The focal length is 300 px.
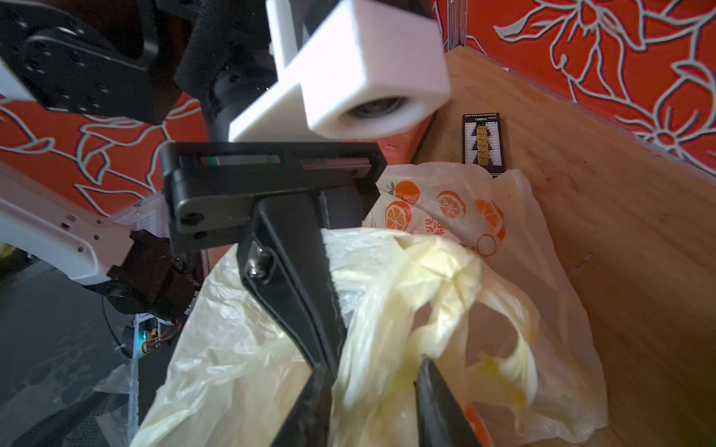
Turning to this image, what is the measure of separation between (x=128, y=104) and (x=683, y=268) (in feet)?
1.862

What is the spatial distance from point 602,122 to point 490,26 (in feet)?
1.094

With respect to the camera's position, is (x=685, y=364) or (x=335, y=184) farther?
(x=685, y=364)

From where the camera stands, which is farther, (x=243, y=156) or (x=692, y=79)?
(x=692, y=79)

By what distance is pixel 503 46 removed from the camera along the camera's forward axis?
0.650m

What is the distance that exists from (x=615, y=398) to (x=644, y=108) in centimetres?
42.4

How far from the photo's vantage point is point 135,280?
386mm

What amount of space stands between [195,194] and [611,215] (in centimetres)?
51.2

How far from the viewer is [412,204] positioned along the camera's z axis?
476mm

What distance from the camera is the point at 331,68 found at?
0.072 m

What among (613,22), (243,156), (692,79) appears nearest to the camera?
(243,156)

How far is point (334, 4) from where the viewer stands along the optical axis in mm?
69

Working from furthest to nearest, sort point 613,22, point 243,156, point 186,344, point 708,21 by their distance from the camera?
point 613,22
point 708,21
point 186,344
point 243,156

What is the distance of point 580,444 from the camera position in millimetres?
293

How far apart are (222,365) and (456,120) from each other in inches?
22.50

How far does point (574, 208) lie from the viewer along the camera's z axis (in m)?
0.424

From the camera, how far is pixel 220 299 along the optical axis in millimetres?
165

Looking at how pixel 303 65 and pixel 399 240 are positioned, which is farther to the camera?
pixel 399 240

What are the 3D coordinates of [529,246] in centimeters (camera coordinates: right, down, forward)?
(22.5, 2.8, 38.1)

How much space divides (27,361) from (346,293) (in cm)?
68.9

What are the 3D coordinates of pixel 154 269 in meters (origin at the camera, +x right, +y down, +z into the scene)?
(-0.263, 0.055, 0.409)

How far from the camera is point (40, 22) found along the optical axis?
0.146 meters

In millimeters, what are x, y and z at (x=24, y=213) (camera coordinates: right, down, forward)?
(-316, -10, 304)
